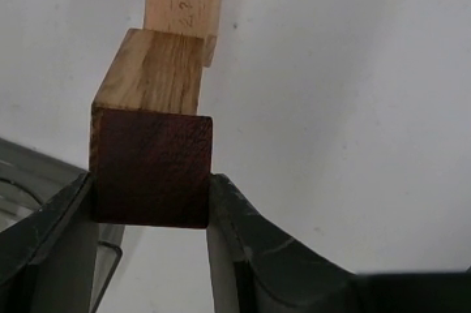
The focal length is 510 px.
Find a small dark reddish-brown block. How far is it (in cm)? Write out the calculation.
Location: (150, 157)
Opposite edges: (91, 165), (209, 171)
Apparent size = √((209 - 91)² + (171 - 165)²) = 118 px
Real size ≈ 3.0 cm
Distance = focal length · real size / apparent size = 510 · 3.0 / 118 = 13.0 cm
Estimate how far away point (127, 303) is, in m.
0.43
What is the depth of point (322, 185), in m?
0.34
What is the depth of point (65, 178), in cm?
36.0
